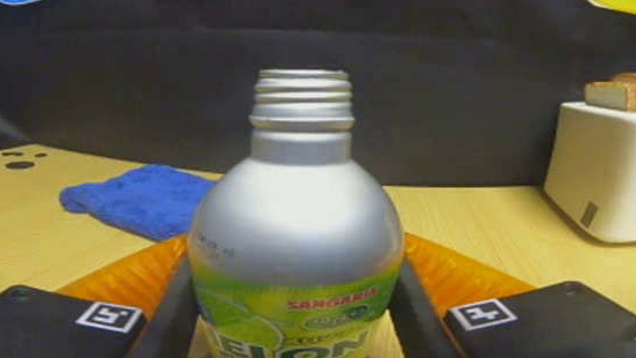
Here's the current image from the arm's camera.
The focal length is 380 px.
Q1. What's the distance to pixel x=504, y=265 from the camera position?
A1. Roughly 31.6 cm.

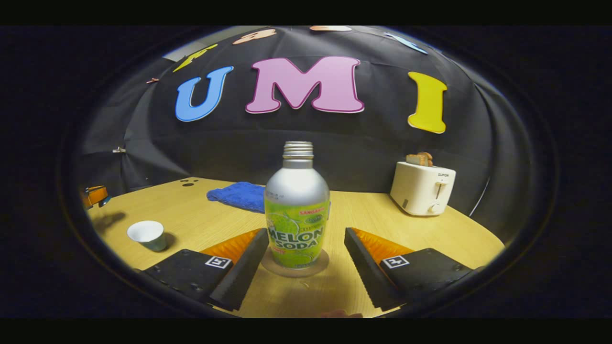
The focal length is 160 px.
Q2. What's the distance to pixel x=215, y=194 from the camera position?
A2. Roughly 39.5 cm.

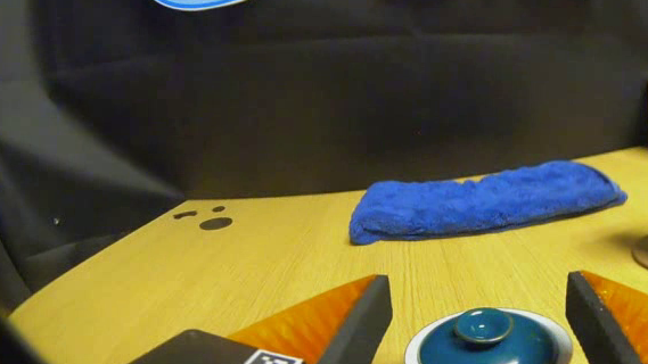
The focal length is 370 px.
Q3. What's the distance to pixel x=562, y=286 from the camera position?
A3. Roughly 23.5 cm.

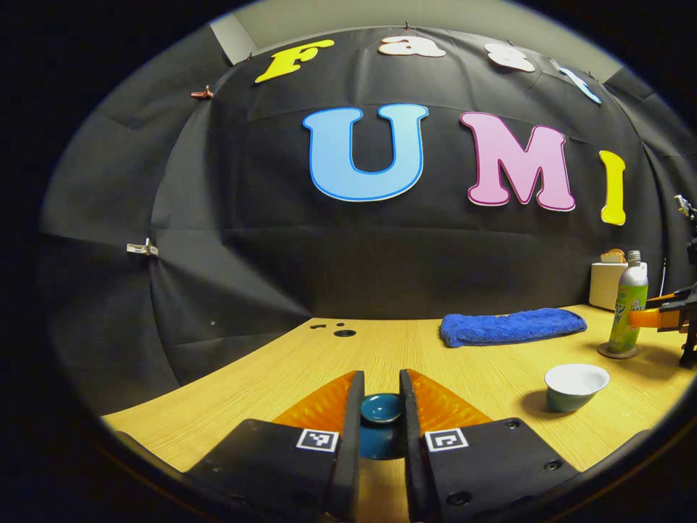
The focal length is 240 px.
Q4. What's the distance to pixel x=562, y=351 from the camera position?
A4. Roughly 25.1 cm.

